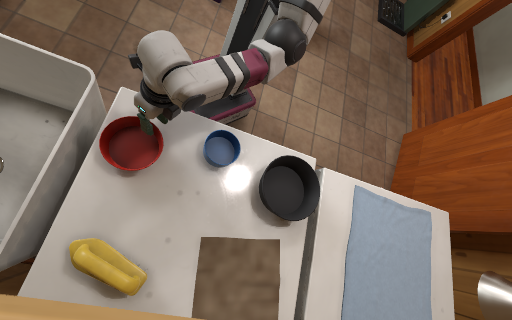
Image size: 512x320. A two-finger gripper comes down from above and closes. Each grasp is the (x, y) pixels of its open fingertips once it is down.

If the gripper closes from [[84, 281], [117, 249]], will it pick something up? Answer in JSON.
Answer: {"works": true}

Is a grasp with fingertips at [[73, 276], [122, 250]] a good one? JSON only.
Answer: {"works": true}

